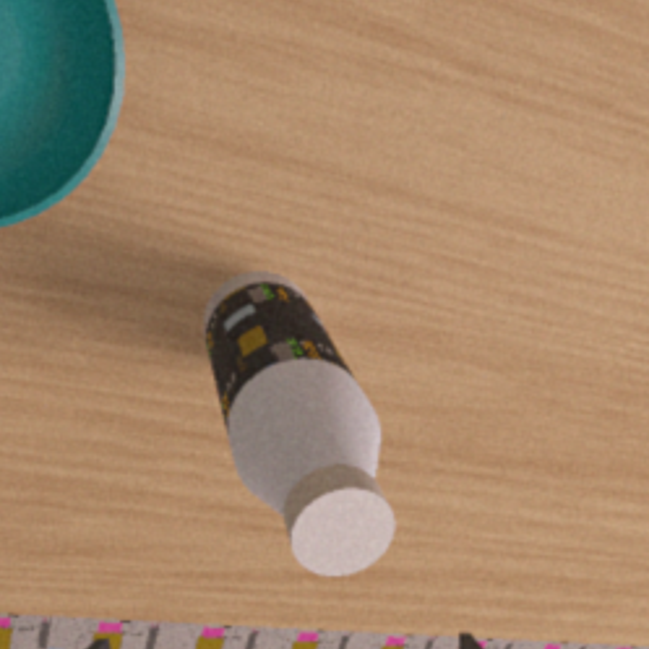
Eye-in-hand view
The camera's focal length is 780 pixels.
Question: How far is the spot at pixel (61,19) from me, looking through this camera?
Answer: 29.2 cm, roughly.

Question: How far into the scene is the bottle at (298,423), counting from the camera?
Answer: That's 23.6 cm.

Question: For this image, is the camera closer to the spot at pixel (436,24) or not, when compared with the spot at pixel (241,548)? Reply YES or NO.
Answer: YES

Question: Give an estimate of the distance between the spot at pixel (61,19) and the bottle at (298,423).
Answer: About 17.0 cm apart.

